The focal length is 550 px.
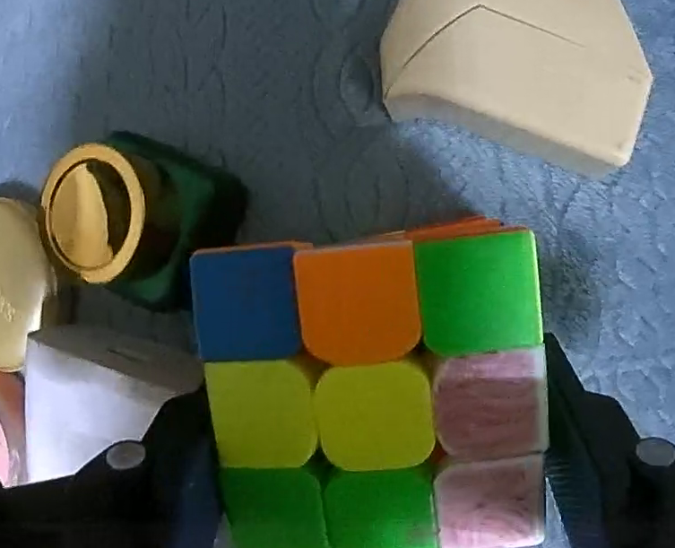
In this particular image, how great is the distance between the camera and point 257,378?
3.35 inches

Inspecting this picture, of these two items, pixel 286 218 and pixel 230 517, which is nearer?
pixel 230 517

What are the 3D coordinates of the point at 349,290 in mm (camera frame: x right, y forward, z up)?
(2, 81, -2)

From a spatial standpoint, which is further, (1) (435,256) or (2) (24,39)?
(2) (24,39)

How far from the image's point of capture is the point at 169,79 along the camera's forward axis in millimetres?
140

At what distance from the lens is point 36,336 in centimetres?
12.8

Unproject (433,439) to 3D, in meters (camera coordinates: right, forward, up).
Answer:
(0.014, 0.081, -0.026)

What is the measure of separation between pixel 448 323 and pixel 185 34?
4.36 inches

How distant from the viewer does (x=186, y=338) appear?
142 millimetres

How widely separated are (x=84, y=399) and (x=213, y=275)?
6.0cm

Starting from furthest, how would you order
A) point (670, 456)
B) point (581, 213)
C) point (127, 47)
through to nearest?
point (127, 47) > point (581, 213) > point (670, 456)

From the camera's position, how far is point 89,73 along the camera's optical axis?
0.15 meters

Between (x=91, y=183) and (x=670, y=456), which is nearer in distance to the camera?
(x=670, y=456)

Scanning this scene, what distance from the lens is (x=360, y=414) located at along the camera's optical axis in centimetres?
8.3

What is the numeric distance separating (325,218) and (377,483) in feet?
0.23

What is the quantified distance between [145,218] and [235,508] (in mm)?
57

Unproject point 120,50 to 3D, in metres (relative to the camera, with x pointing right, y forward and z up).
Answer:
(-0.065, 0.143, 0.063)

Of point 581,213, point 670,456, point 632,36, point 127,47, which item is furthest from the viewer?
point 127,47

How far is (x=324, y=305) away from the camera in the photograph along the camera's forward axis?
82 millimetres

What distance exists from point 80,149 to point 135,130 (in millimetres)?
39

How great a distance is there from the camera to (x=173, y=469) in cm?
7.9

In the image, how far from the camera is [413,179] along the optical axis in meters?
0.13

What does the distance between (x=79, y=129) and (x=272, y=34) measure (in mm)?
64
